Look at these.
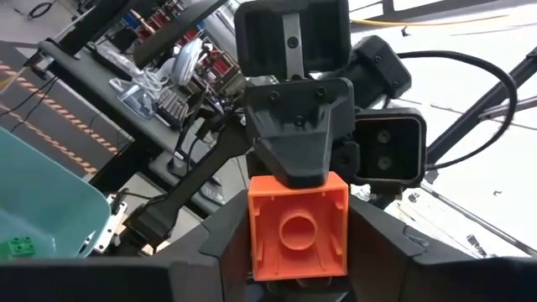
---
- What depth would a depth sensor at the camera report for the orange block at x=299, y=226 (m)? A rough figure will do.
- ~0.1 metres
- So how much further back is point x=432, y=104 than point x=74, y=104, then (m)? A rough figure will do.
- ~0.8 metres
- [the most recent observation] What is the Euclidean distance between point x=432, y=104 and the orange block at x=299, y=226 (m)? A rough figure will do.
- ~3.9 metres
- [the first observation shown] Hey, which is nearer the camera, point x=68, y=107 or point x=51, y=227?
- point x=51, y=227
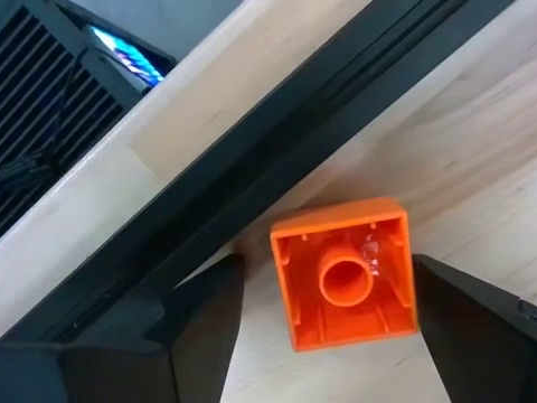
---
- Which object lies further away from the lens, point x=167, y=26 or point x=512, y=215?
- point x=167, y=26
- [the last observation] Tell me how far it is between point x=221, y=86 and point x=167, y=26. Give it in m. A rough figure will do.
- ~0.8 metres
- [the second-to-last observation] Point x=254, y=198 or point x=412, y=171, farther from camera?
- point x=412, y=171
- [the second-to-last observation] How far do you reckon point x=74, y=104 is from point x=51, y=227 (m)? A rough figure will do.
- ~2.7 metres
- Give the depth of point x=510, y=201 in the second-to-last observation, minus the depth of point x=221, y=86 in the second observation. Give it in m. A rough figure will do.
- 3.2 metres
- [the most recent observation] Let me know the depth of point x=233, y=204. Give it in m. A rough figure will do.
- ~0.1 metres
